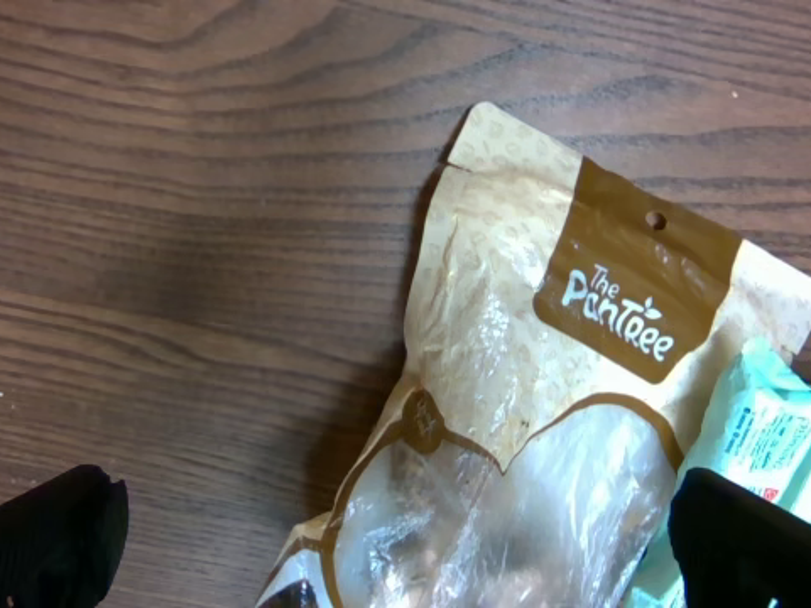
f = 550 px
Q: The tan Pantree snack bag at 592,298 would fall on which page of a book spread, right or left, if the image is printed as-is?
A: Right.
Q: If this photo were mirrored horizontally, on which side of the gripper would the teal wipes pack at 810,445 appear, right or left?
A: Left.
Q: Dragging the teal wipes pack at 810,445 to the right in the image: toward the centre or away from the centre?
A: Away from the centre.
